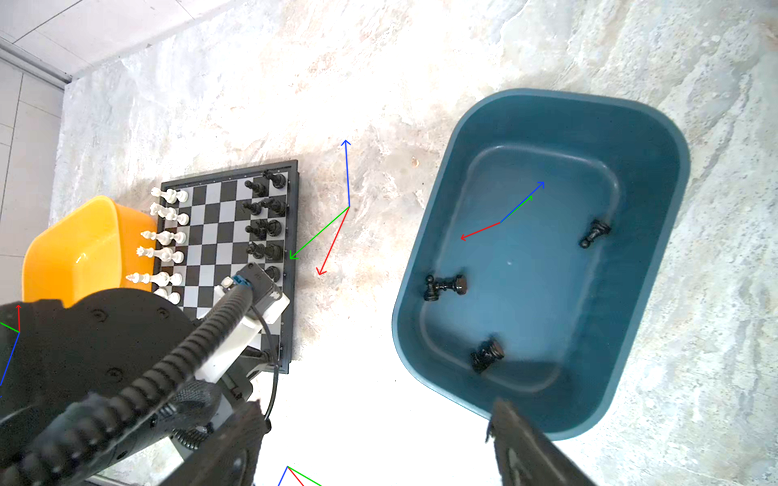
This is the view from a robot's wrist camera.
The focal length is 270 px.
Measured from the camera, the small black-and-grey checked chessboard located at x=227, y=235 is 37.3 cm away.
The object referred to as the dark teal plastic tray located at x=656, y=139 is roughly 24.7 cm long.
